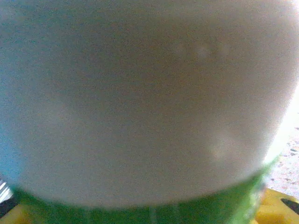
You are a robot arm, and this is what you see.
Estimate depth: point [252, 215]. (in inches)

I'd estimate 2.3 inches.

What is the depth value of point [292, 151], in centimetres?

10.0 centimetres.

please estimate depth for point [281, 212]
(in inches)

Estimated at 2.2 inches.

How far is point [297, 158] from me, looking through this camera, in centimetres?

10.2 centimetres from the camera.

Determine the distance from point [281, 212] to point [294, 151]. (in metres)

About 0.061 metres, straight-line.

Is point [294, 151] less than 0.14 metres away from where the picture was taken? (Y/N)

Y

